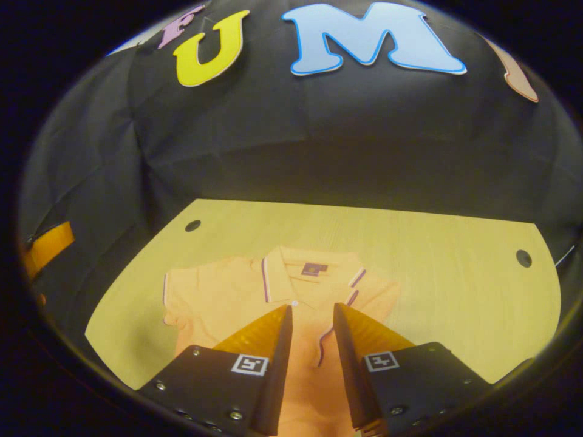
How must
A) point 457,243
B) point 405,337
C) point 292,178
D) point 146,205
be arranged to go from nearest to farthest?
1. point 405,337
2. point 457,243
3. point 292,178
4. point 146,205

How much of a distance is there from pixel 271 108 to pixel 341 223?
0.358 meters

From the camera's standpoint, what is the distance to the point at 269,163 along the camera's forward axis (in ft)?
1.659

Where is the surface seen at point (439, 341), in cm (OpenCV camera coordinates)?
(19.8, 19.3, 15.5)

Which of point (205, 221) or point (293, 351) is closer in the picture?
point (293, 351)

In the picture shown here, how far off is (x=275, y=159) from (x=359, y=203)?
253 millimetres

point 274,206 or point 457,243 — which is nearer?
point 457,243

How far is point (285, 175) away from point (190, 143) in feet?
1.246

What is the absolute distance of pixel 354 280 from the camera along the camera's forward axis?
288 mm

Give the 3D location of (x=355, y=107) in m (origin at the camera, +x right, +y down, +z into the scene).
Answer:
(0.127, -0.267, 0.332)

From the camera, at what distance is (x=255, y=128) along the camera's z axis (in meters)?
0.452

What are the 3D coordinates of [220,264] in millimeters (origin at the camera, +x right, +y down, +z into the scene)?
(-150, 109, 381)

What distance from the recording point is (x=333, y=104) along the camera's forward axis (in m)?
0.345

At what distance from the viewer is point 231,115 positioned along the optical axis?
0.451 metres

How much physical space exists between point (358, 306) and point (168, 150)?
850 mm

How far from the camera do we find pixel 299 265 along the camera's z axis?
0.350 metres

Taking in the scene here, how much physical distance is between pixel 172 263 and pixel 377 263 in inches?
18.59

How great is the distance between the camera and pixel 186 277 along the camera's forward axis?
0.356 m

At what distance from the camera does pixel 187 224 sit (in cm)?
58.1

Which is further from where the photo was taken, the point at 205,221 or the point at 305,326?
the point at 205,221

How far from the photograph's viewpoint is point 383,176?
40.9 cm

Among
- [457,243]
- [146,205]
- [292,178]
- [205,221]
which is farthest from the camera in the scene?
[146,205]

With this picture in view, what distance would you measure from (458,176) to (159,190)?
1.183 m
